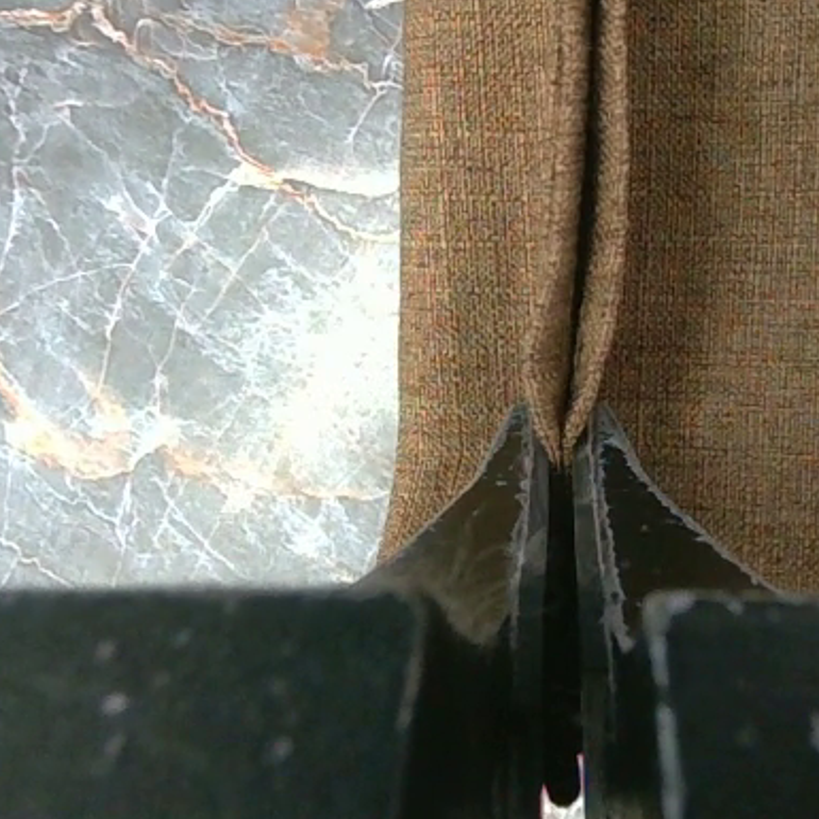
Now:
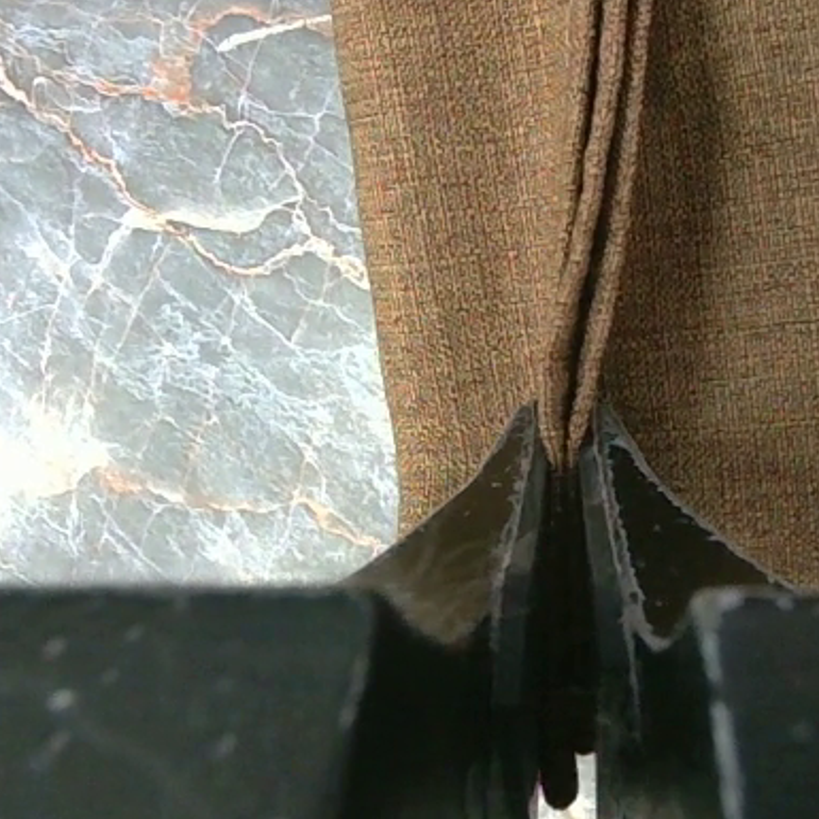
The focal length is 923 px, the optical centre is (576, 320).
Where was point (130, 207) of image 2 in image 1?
[241, 162]
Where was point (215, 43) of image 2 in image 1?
[364, 0]
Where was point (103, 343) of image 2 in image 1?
[188, 308]
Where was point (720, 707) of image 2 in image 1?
on the gripper
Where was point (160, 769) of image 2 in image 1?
on the gripper
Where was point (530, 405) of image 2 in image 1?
moved
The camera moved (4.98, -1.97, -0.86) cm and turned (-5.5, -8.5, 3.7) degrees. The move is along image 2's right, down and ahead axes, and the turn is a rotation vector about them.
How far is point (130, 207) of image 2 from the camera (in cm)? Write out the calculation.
In image 1: (241, 162)
Lens distortion: small
Without the rotation = (241, 162) rotated by (5.5, 8.5, -3.7) degrees = (372, 95)
Disparity in x = 372 - 130 = 242 px
Pixels from centre = 372 - 576 = -204 px
Depth = (focal length * move right - pixels from centre * move ahead) / disparity = (923 * 4.98 - (-204) * (-0.86)) / 242 = (4596.54 - 175.44) / 242 = 4421.1 / 242 = 18.3 cm
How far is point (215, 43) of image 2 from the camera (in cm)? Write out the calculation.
In image 1: (364, 0)
Lens distortion: small
Without the rotation = (364, 0) rotated by (5.5, 8.5, -3.7) degrees = (476, -83)
Disparity in x = 476 - 215 = 261 px
Pixels from centre = 476 - 576 = -100 px
Depth = (focal length * move right - pixels from centre * move ahead) / disparity = (923 * 4.98 - (-100) * (-0.86)) / 261 = (4596.54 - 86) / 261 = 4510.54 / 261 = 17.3 cm
